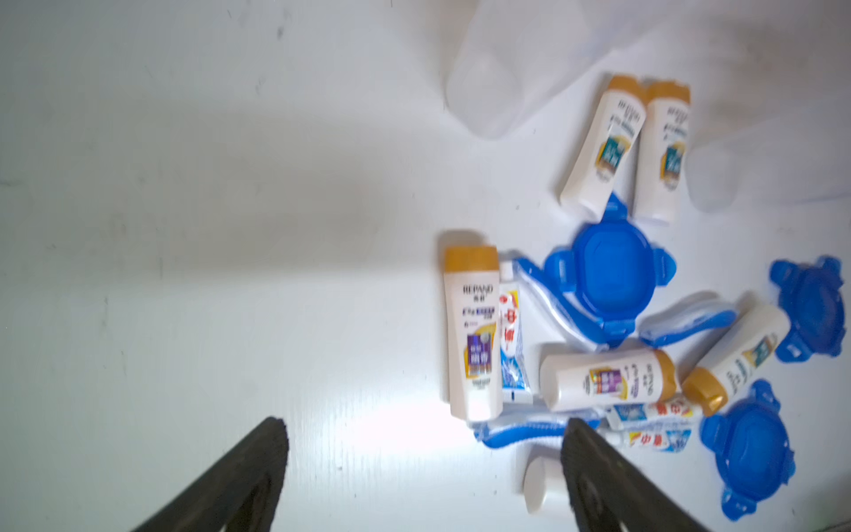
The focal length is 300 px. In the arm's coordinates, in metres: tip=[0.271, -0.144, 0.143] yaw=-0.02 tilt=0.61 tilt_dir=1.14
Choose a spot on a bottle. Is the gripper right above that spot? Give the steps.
Bottle: at (471, 332)
Spot straight below the gripper: (377, 353)
Error right in the picture ≈ 0.066 m
Error up in the picture ≈ 0.014 m
Picture right, in the arm's axes = (cos(yaw), sin(yaw)) = (cos(-0.02), sin(-0.02)) = (1.000, -0.020)
Picture up, in the arm's axes = (-sin(yaw), cos(yaw)) = (0.020, 1.000)
Move = error right × picture right + error up × picture up = 0.066 × (1.000, -0.020) + 0.014 × (0.020, 1.000) = (0.066, 0.013) m
New position = tip + move = (0.271, -0.144) + (0.066, 0.013) = (0.337, -0.131) m
Distance to move = √(0.066² + 0.013²) = 0.067 m
Lined up (within 0.02 m)? 0.067 ≥ 0.02, so no
